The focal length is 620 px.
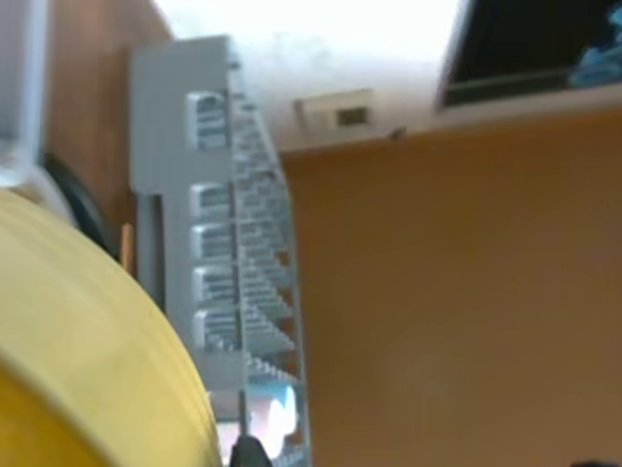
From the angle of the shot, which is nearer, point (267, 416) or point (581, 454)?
point (267, 416)

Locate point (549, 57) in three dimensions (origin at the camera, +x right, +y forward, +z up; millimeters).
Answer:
(364, 1018, 272)

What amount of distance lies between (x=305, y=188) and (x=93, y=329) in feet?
3.878

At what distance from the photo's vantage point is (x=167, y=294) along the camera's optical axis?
0.540 m

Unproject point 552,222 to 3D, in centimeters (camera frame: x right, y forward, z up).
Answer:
(43.0, 117.4, 1.9)

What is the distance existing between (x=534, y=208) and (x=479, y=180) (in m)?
0.109

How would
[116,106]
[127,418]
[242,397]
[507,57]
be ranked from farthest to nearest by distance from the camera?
[507,57], [116,106], [242,397], [127,418]

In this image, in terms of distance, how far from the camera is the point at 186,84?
23.71 inches

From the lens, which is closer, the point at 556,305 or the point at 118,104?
the point at 118,104

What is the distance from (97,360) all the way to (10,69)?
14.83 inches

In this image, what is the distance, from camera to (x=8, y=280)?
6.6cm

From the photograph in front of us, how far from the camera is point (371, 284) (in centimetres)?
117.1

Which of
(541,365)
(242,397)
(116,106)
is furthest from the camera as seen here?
(541,365)

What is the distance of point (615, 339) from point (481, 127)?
0.448m

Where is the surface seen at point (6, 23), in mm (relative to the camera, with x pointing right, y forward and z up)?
(-201, 386, 139)

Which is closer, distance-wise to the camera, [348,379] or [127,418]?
[127,418]

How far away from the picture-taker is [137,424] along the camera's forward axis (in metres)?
0.066

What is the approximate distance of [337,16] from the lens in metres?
0.821

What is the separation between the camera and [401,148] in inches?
49.28

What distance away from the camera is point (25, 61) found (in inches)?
15.81

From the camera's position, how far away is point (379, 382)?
1.113 meters

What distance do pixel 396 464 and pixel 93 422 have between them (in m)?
1.093
